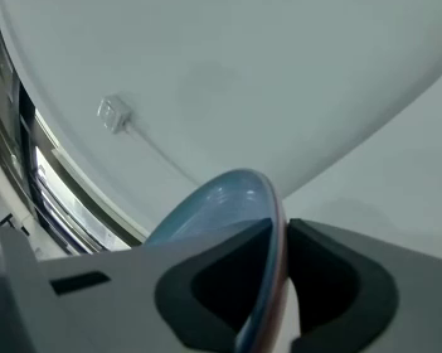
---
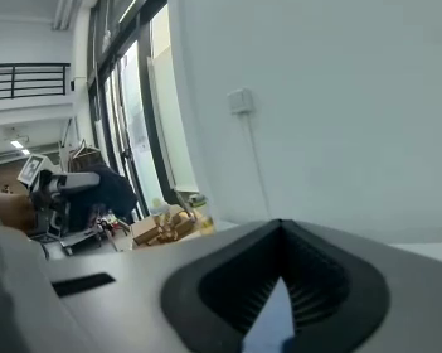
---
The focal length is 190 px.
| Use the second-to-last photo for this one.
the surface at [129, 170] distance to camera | 69.9 cm |
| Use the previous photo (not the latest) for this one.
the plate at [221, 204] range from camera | 18.7 cm |
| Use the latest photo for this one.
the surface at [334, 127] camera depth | 48.6 cm |
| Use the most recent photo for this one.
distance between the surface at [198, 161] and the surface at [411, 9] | 101.5 cm |
